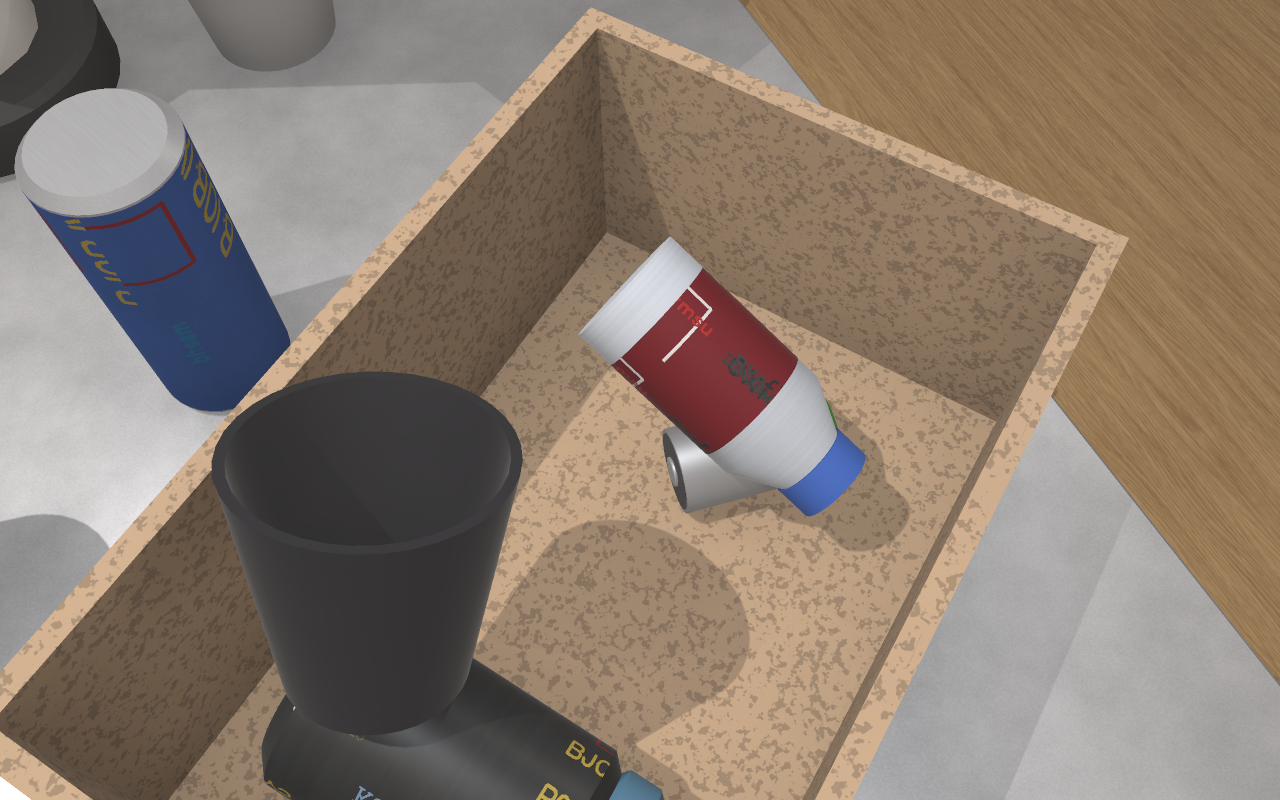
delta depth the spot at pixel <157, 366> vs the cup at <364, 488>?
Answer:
10 cm
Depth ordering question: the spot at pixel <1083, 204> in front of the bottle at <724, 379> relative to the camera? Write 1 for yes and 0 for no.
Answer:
0
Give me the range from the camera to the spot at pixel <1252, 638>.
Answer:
116 cm
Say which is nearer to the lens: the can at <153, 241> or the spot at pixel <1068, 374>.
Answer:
the can at <153, 241>
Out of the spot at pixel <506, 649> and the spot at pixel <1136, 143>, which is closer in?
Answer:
the spot at pixel <506, 649>
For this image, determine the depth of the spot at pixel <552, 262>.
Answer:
47 cm
